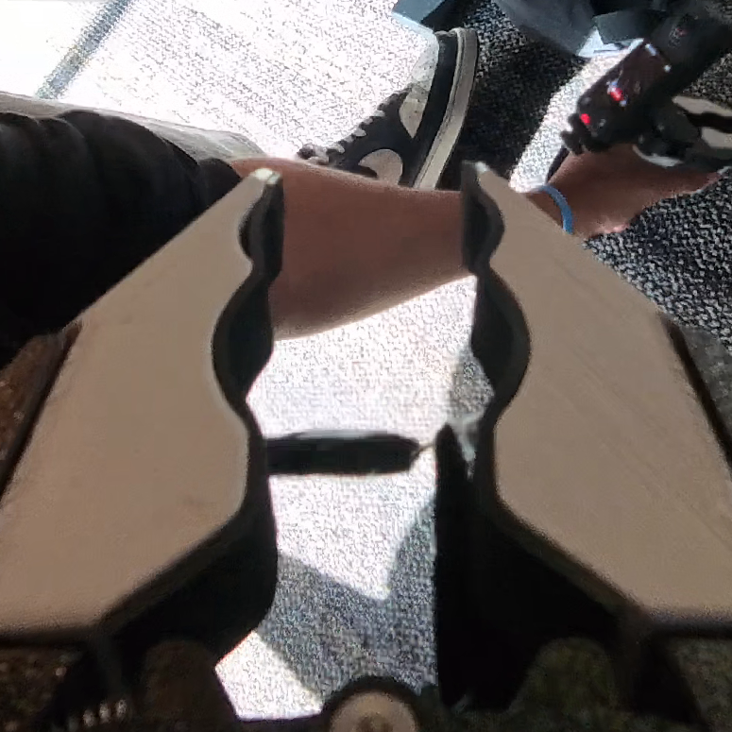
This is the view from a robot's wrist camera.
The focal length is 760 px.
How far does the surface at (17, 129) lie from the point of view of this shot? Close to 0.254 m.
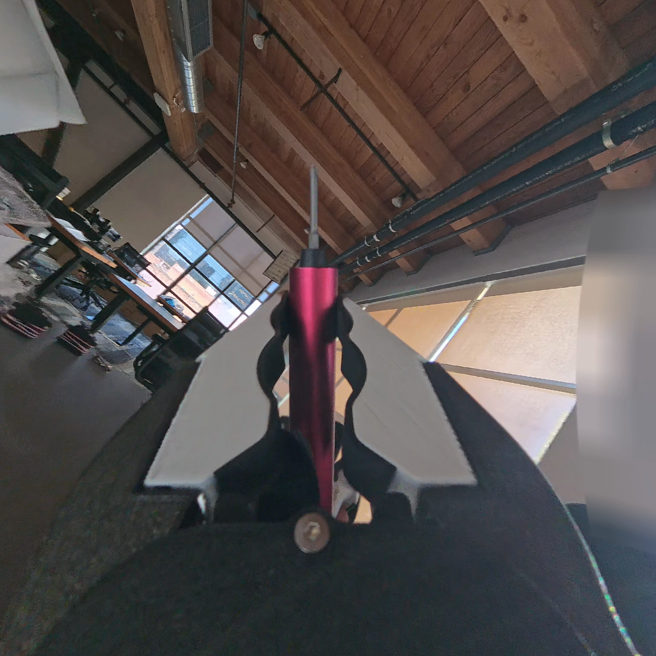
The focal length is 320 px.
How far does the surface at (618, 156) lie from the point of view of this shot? Close to 1.839 m.
